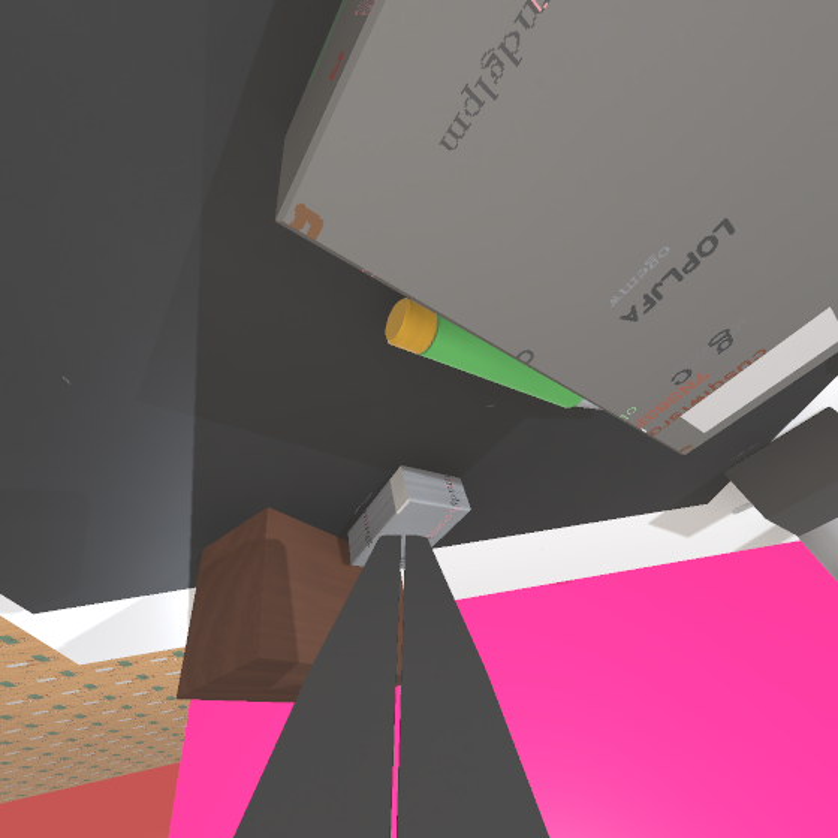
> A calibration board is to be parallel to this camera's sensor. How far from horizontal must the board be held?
Approx. 46°.
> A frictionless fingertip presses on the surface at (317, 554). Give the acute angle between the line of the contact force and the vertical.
Approx. 90°.
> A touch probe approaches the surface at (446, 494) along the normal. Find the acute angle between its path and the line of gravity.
Approx. 90°.
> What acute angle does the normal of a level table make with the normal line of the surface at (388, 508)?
Approx. 89°.
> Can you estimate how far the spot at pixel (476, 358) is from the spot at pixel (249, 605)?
Approx. 13 cm.
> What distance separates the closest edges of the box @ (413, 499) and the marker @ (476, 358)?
Approx. 6 cm.
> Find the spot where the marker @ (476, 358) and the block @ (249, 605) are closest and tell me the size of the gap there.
Approx. 10 cm.
